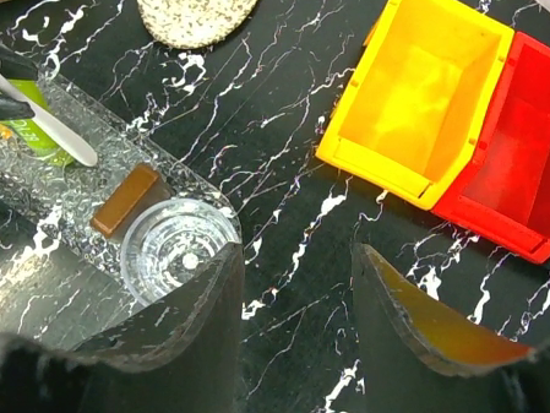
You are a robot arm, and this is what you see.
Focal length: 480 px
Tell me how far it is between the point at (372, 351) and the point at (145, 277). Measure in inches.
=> Just about 10.8 inches.
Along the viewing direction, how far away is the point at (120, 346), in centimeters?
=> Roughly 7.6 centimeters.
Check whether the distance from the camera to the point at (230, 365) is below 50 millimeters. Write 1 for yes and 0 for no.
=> 0
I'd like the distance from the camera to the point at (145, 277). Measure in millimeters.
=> About 355 millimeters from the camera.
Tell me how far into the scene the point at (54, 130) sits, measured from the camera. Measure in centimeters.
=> 27.7 centimeters or so.
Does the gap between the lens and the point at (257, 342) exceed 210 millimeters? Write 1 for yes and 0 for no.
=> 1
